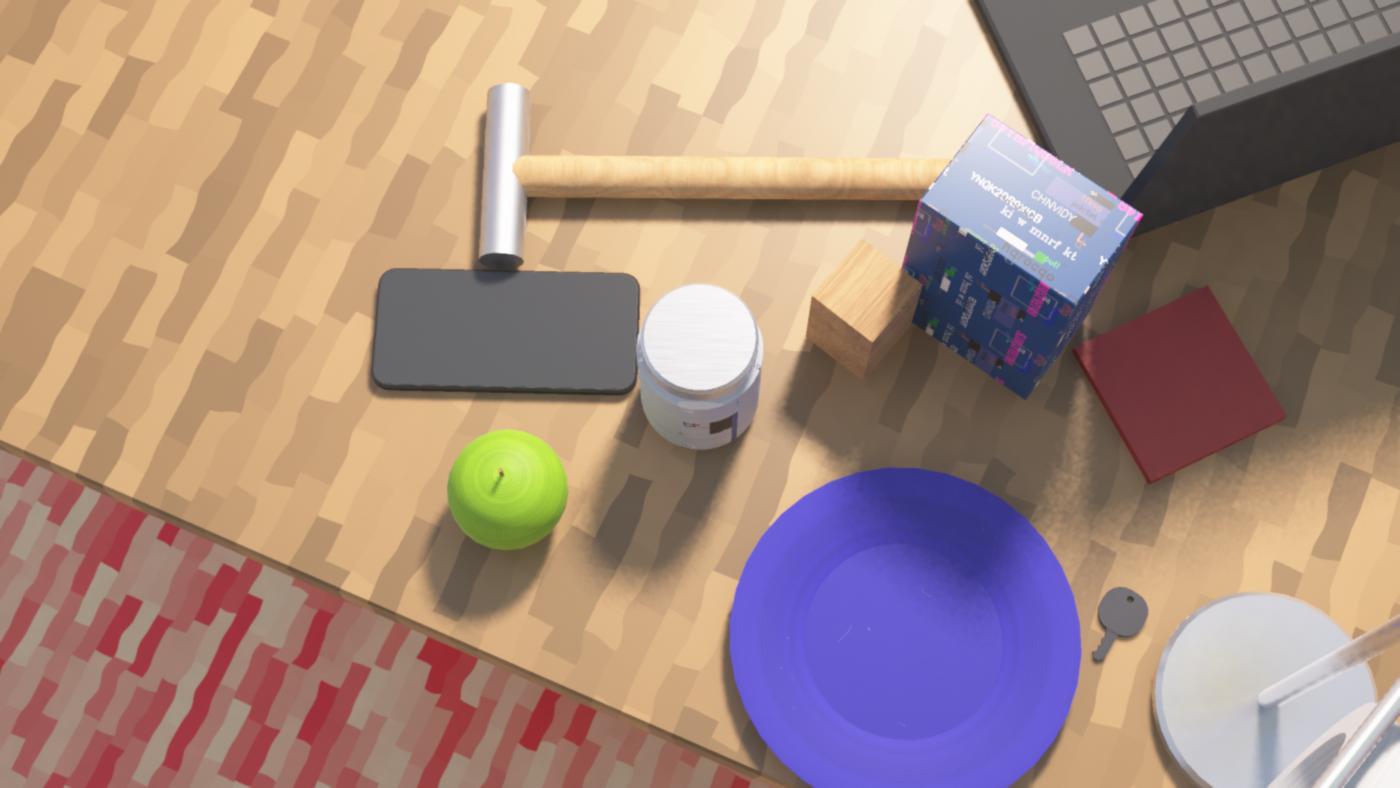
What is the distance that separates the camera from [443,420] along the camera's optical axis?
1.09m

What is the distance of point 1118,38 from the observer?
1.16 metres

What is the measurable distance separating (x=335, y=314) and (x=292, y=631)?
916 millimetres

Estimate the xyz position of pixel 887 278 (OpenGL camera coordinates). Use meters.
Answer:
(0.105, 0.065, -1.048)

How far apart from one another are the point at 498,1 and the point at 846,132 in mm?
235

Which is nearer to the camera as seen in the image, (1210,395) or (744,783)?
(1210,395)

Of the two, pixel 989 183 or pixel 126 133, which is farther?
pixel 126 133

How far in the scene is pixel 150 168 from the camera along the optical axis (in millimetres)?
1144

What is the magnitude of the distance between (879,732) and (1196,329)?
30.4 centimetres

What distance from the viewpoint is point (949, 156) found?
1.15m

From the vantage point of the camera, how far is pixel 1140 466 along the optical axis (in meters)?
1.08

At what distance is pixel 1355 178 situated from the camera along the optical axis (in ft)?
3.74

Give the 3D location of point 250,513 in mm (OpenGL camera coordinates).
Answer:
(-258, -69, -1076)

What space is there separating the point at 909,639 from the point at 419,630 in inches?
10.99

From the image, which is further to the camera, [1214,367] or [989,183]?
[1214,367]

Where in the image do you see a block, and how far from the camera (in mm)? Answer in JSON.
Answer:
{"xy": [862, 309], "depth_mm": 1042}

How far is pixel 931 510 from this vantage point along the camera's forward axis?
106.4cm

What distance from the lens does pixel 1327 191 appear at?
1.14 metres

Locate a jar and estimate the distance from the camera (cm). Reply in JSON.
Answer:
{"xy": [699, 365], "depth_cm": 99.5}
